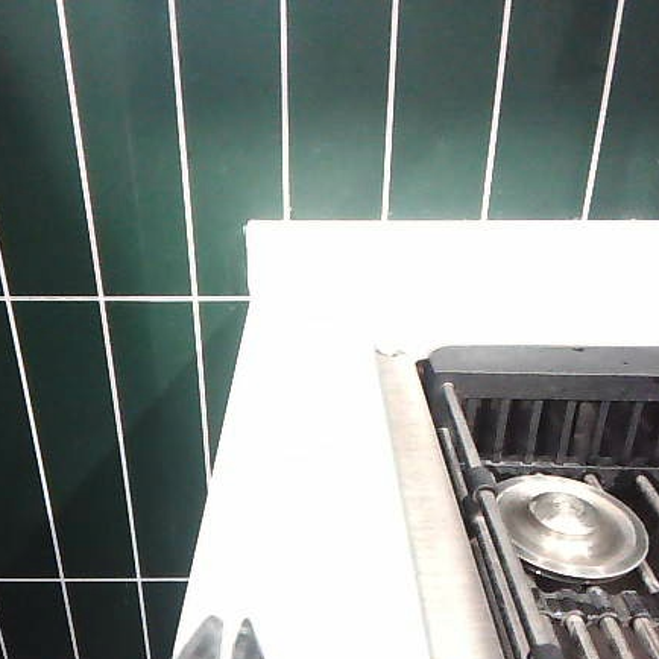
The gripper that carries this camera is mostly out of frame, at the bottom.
Measure the gap from the fingertips to the rack at (618, 606). Answer in millimetres. 306
Ignoring left-right and up-down, how far ahead of the fingers along the gripper's pointing direction is the metal strainer at (570, 526) (millimetres)? 222
Where's the metal strainer at (570, 526) relative to the claw, left or right? right
